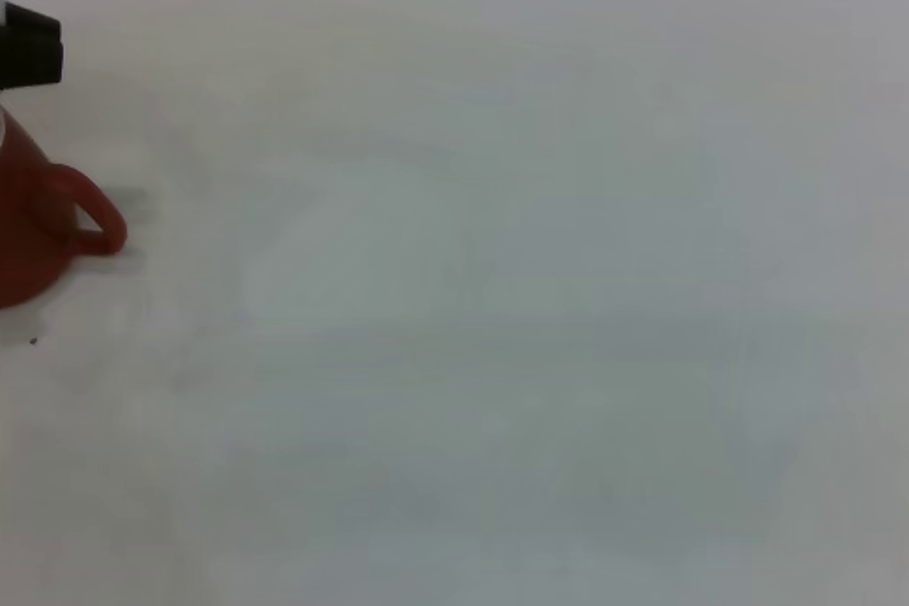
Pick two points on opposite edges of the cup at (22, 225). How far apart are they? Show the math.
Physical size ≈ 9.2 cm
Edge pixels: (22, 127), (22, 302)
Apparent size = 302 - 127 = 175 px
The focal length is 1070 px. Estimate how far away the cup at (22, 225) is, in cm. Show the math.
Distance = focal length · physical size / apparent size = 1070 · 9.2 / 175 = 56.3 cm
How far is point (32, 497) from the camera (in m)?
0.52
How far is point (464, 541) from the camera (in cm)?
50.3
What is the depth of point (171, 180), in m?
0.61
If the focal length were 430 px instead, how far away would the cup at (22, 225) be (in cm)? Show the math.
Distance = focal length · physical size / apparent size = 430 · 9.2 / 175 = 22.6 cm
